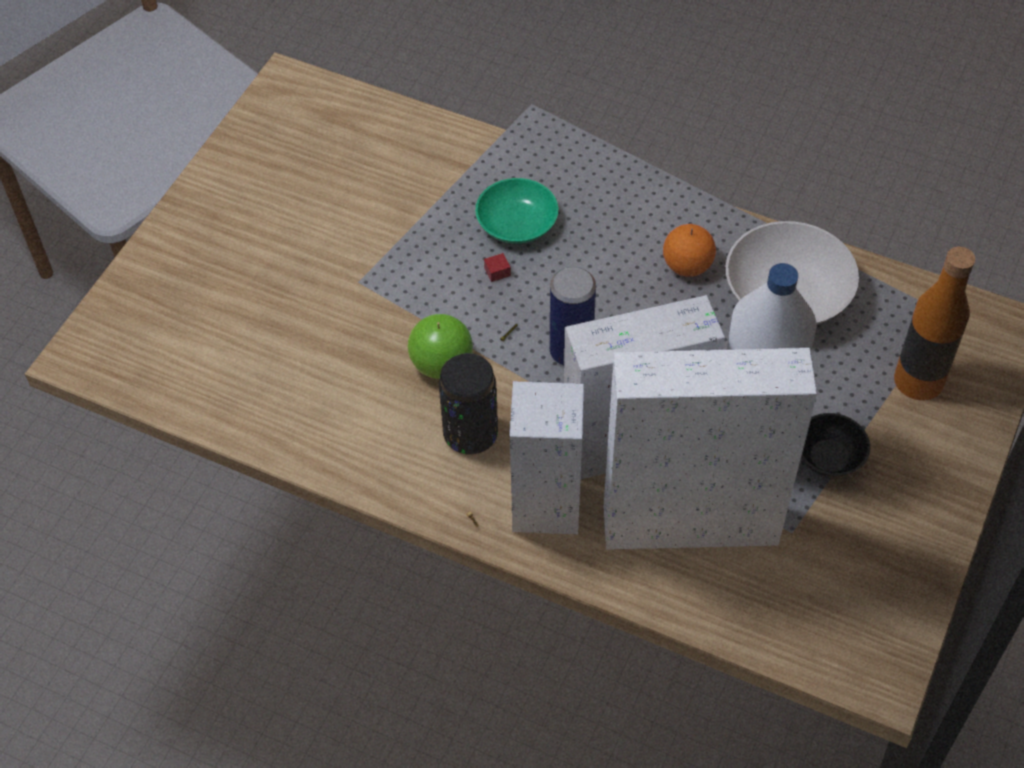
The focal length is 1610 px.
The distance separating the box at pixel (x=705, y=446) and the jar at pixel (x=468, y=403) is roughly 0.29 m.
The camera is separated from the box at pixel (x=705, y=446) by 1.62 m.
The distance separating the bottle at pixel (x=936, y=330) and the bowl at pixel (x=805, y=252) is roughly 0.26 m.
